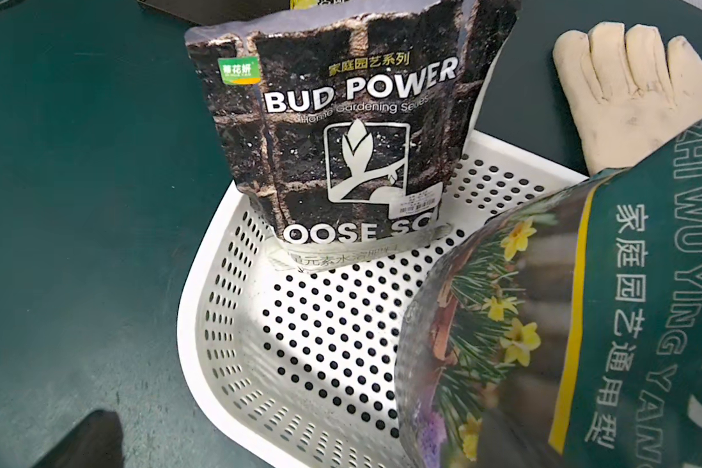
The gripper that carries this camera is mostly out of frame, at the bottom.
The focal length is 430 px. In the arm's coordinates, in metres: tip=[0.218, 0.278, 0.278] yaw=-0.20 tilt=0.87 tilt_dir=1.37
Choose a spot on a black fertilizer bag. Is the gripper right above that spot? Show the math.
Black fertilizer bag: at (344, 91)
Where the gripper would land: (293, 405)
Offset right in the image ≈ 0.028 m
Offset up in the image ≈ 0.149 m
Image right, in the arm's axes = (cos(yaw), sin(yaw)) = (cos(-0.20), sin(-0.20)) = (0.980, -0.199)
Image up, in the arm's axes = (-sin(yaw), cos(yaw)) = (0.199, 0.980)
Move = offset right × image right + offset up × image up = 0.028 × (0.980, -0.199) + 0.149 × (0.199, 0.980) = (0.057, 0.140) m
Goal = tip + move = (0.218, 0.278) + (0.057, 0.140) = (0.275, 0.418) m
Length of the move = √(0.057² + 0.140²) = 0.151 m
Lined up (within 0.02 m)? 0.151 ≥ 0.02, so no
